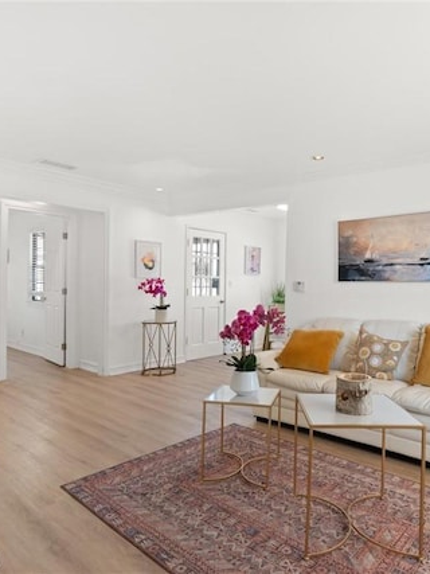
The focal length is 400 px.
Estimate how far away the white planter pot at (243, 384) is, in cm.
253.7
